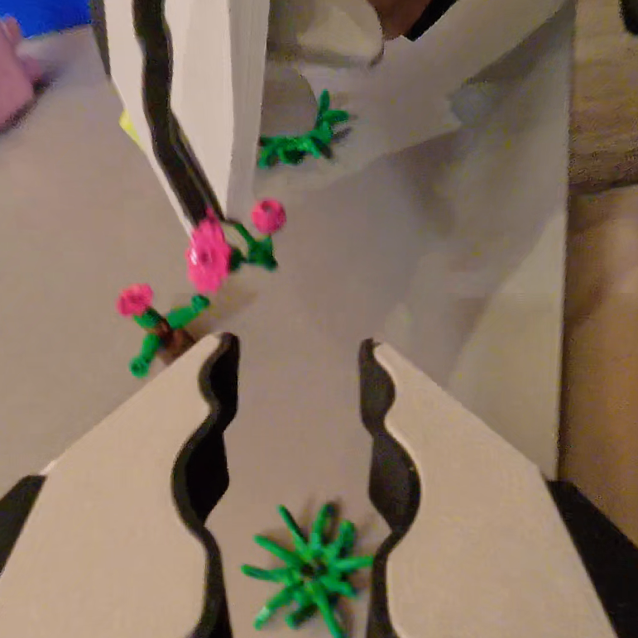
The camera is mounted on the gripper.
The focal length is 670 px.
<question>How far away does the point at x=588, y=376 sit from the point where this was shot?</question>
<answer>0.224 meters</answer>
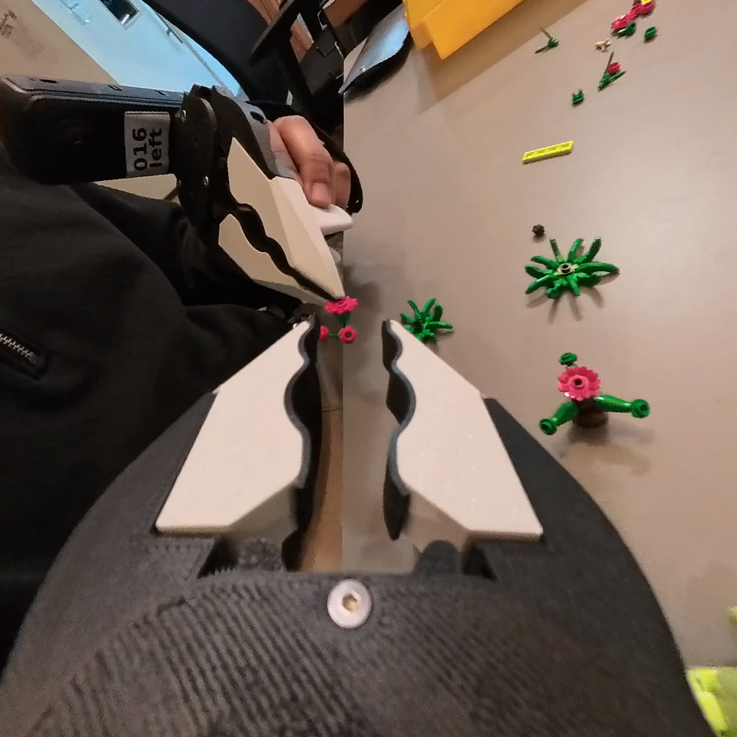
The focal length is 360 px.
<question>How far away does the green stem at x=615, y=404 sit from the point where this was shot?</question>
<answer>0.157 meters</answer>
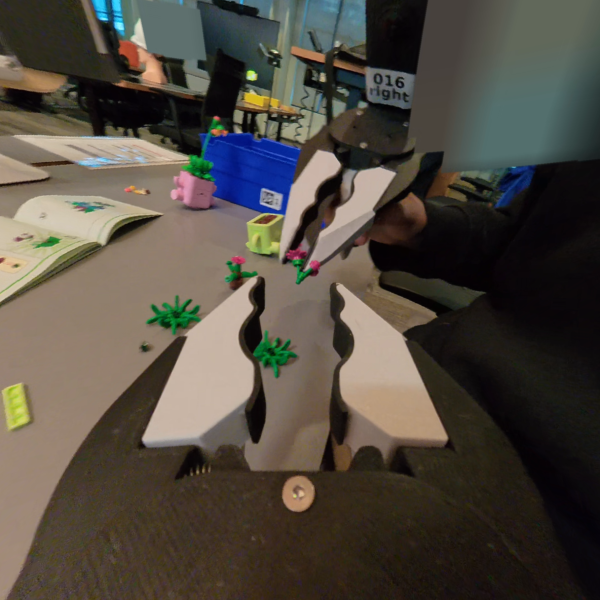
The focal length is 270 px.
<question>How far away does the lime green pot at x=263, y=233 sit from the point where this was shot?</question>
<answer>0.377 meters</answer>
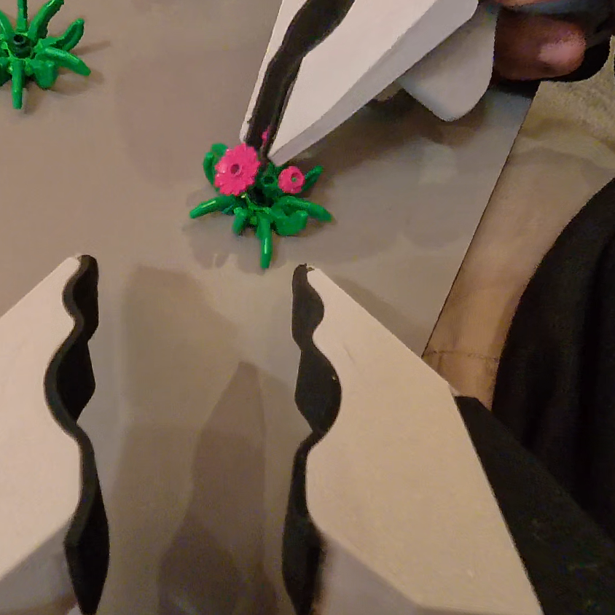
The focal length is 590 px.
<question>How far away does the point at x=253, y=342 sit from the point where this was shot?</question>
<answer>0.175 meters</answer>
